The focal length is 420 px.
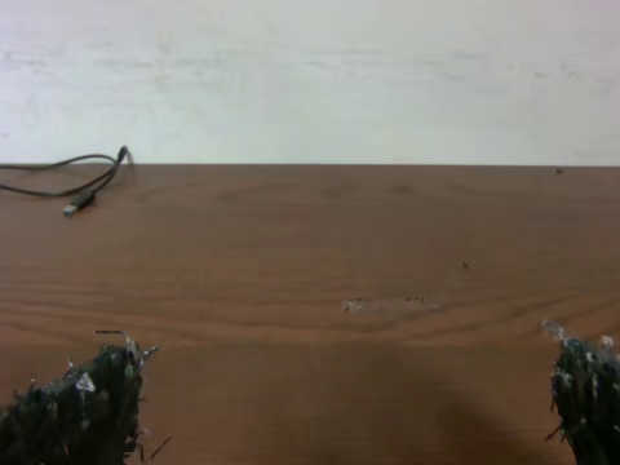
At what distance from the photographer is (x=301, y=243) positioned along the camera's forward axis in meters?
0.444

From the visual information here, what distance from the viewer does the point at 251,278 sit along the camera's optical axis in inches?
15.61

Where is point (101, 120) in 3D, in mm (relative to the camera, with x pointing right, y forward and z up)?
(-290, 603, 156)

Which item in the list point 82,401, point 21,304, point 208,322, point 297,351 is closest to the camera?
point 82,401

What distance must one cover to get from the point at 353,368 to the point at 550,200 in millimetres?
369

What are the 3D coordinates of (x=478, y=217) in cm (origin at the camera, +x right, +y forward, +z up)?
(19.8, 47.9, 1.7)

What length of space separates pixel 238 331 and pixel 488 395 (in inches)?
7.53

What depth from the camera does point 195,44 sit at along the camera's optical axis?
1.785ft

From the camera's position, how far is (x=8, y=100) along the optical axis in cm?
59.5

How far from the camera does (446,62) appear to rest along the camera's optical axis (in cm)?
53.7

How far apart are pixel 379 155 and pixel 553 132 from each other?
0.252 metres

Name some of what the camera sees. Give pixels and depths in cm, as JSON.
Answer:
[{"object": "dark brown wooden bench", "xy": [380, 246], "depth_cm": 43.4}]

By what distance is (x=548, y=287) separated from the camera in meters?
0.369

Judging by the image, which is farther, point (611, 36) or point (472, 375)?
point (611, 36)

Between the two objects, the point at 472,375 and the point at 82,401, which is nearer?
the point at 82,401

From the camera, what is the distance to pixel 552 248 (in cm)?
42.1

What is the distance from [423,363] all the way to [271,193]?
31.0cm

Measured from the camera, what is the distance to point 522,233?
44.9 cm
